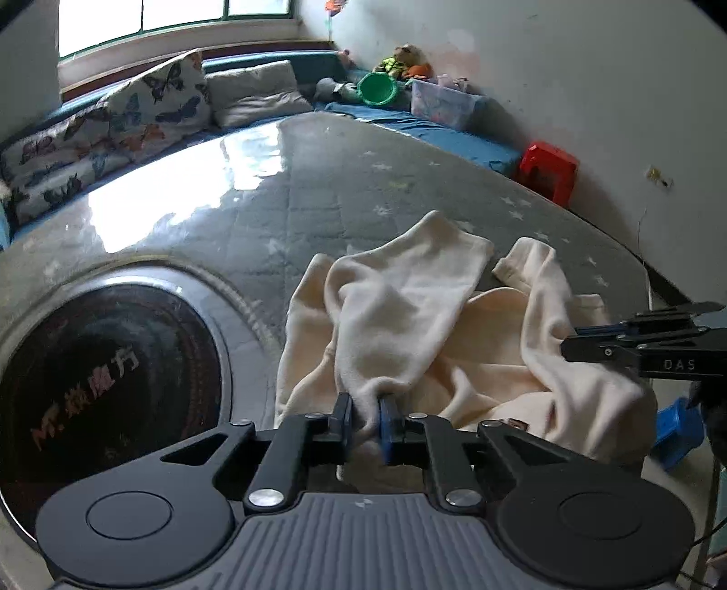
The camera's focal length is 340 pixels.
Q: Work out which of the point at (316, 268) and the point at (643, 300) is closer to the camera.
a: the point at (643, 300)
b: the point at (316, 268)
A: b
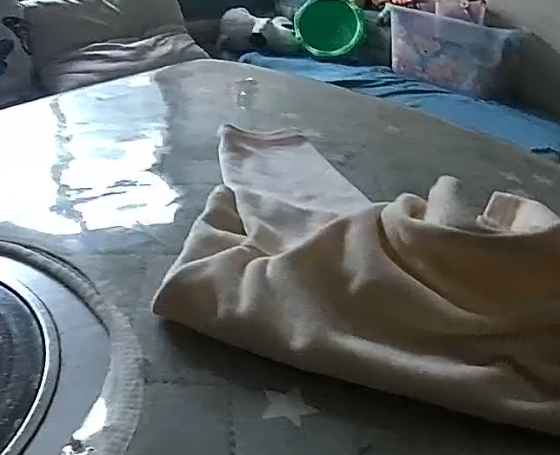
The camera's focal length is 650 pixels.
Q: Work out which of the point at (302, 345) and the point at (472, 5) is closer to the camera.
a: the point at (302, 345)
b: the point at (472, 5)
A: a
